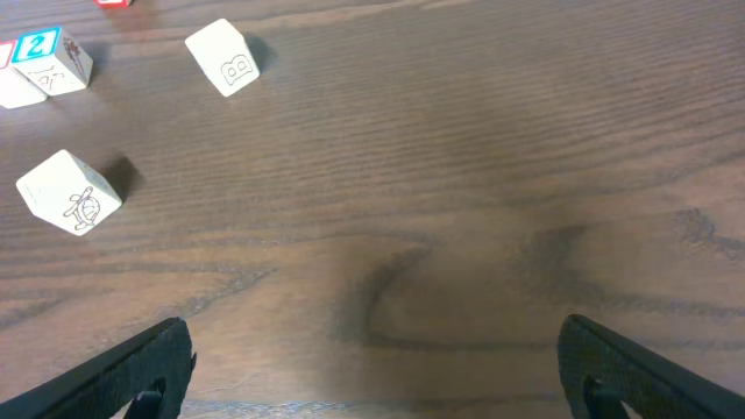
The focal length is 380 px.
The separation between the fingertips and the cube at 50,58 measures 29.3 cm.
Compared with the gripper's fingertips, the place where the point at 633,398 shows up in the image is lower.
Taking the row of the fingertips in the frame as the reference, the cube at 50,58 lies above it.
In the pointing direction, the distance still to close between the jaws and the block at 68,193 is 10.8 cm.
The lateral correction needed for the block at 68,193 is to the left.
